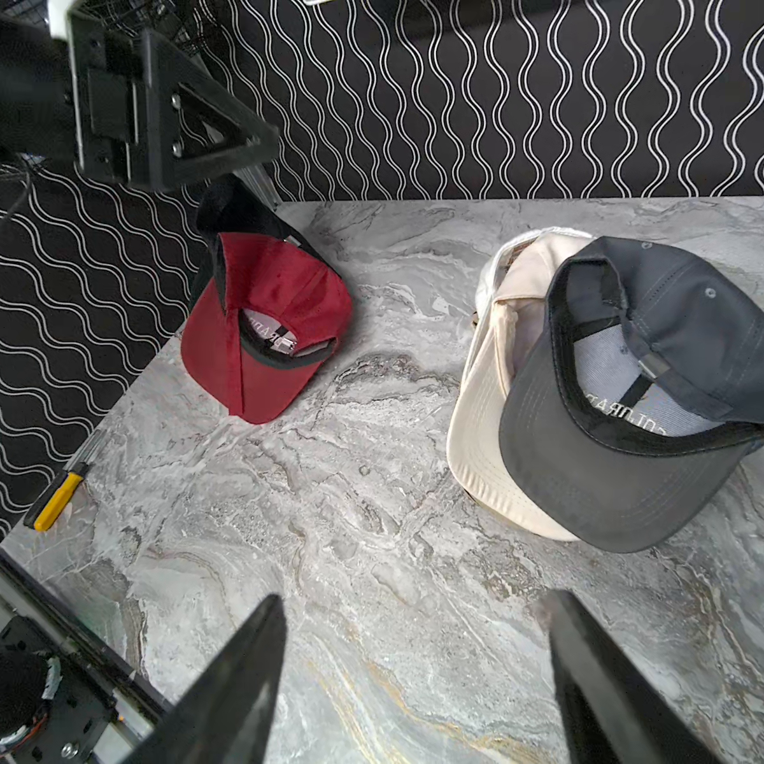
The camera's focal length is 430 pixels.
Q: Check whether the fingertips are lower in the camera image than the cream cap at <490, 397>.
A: Yes.
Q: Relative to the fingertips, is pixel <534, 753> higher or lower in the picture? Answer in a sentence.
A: In the picture, pixel <534, 753> appears lower than the fingertips.
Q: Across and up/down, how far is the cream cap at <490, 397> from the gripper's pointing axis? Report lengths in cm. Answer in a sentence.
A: Move the gripper 5.7 centimeters right and 9.6 centimeters down.
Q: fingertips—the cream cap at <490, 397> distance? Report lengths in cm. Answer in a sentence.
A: That's about 28.5 centimeters.
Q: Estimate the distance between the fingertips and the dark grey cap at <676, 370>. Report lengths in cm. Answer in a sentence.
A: It's 35.4 centimeters.
